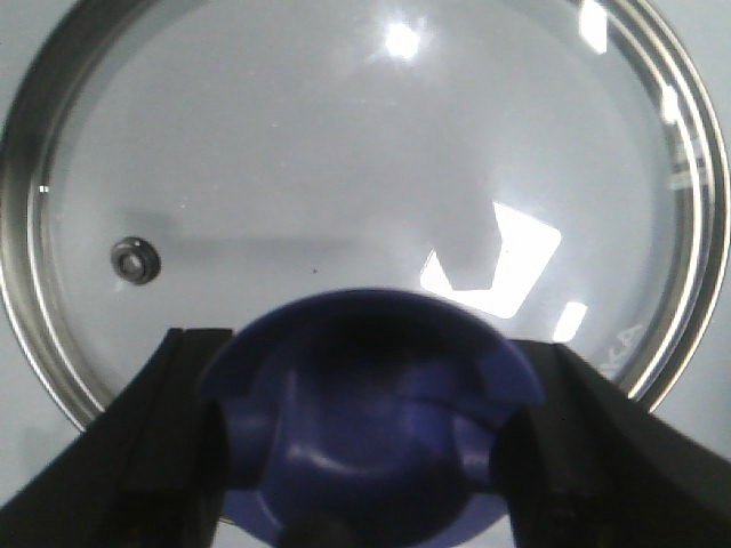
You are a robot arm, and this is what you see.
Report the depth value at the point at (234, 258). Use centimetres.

Its depth is about 14.7 centimeters.

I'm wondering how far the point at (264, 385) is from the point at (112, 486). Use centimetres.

They're about 3.0 centimeters apart.

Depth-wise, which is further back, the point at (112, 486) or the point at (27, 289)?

I think the point at (27, 289).

